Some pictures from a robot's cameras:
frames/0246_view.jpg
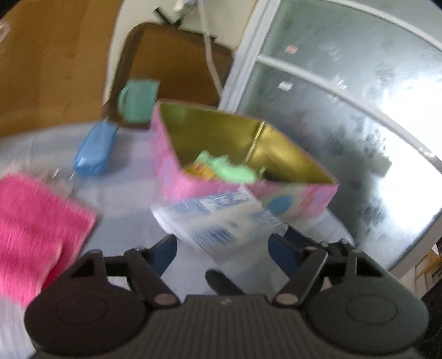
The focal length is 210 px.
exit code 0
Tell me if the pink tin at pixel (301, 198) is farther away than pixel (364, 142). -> no
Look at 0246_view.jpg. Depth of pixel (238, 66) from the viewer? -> 63.1 centimetres
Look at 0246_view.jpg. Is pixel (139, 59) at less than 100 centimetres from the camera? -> yes
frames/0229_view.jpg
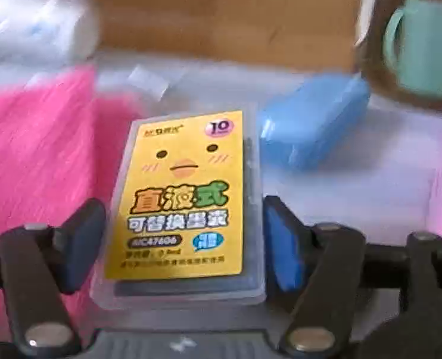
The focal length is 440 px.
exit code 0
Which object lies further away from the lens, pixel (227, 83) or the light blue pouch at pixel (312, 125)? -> pixel (227, 83)
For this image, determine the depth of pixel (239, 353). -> 5.9 centimetres
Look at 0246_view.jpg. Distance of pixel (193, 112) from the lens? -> 48.5 centimetres
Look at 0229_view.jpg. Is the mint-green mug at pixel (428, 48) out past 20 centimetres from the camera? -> yes
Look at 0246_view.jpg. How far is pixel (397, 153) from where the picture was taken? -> 36.1 centimetres
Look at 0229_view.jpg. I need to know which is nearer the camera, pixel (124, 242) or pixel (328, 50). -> pixel (124, 242)
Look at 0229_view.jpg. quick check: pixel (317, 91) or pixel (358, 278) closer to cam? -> pixel (358, 278)
